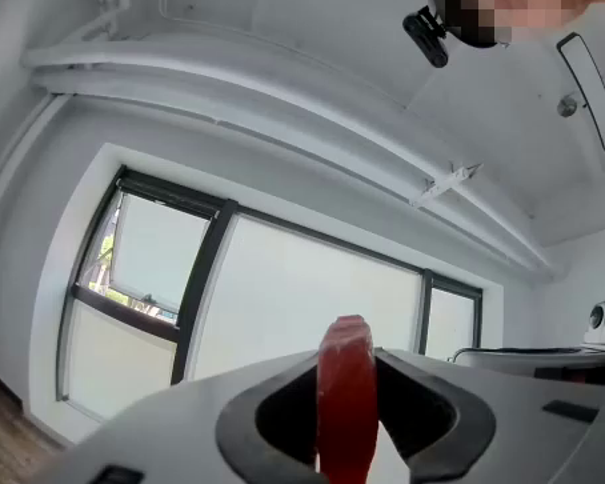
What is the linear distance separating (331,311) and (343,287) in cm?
19.3

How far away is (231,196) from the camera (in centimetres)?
125.6

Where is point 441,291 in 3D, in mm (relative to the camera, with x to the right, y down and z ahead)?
(1255, 455, 1517)

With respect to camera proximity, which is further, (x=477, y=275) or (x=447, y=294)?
(x=447, y=294)

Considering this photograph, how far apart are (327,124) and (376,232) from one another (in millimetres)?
678

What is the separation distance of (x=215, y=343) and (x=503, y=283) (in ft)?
8.344

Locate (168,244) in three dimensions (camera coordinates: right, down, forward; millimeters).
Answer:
(-911, 11, 1308)

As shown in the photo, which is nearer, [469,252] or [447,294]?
[469,252]

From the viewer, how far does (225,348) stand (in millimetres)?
1144

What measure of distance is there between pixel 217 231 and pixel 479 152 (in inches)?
74.28

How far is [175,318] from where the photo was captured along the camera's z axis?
1131 millimetres

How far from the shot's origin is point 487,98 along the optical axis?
0.717 meters

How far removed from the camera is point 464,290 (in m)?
1.525

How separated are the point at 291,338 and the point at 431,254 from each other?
1.129 metres

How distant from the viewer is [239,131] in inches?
40.89

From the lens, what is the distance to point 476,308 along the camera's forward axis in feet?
5.029

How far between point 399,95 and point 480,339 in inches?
91.49

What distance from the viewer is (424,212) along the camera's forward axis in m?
1.183

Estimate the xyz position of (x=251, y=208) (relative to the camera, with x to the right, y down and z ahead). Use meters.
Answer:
(-0.338, -0.217, 1.337)

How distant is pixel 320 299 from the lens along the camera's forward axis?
4.416 ft

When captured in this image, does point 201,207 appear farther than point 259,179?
Yes
